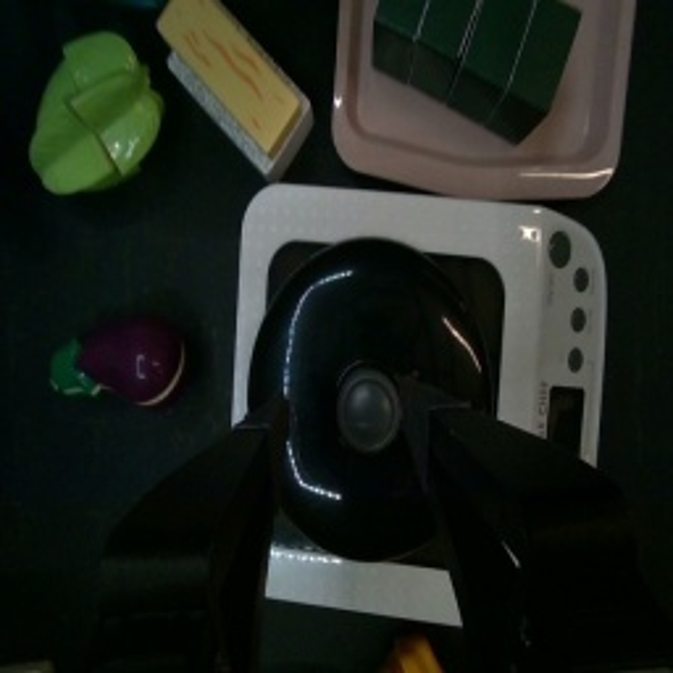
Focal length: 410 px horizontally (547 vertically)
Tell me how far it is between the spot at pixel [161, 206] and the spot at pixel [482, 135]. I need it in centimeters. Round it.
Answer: 18 cm
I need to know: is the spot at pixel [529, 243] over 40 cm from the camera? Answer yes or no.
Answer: no
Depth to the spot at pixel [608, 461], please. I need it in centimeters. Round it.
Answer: 22 cm
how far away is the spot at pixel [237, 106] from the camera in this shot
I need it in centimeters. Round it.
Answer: 20 cm
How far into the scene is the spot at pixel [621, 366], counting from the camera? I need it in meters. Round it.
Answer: 0.22 m
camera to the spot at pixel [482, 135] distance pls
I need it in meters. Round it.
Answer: 0.22 m
